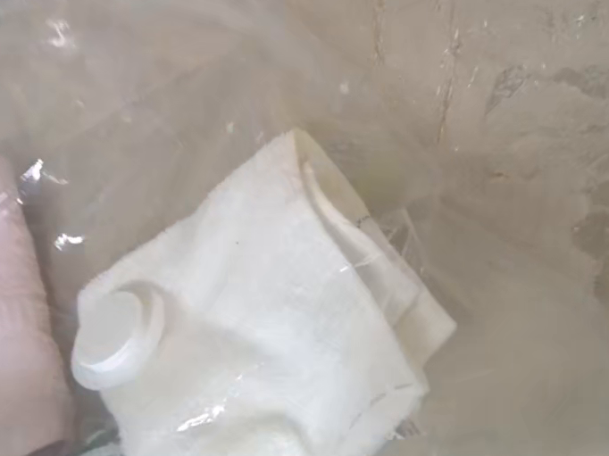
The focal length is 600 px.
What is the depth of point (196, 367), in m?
0.279
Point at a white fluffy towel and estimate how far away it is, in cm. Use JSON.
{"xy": [263, 329], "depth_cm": 27.3}
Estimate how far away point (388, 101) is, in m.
0.322
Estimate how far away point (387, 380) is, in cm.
24.7
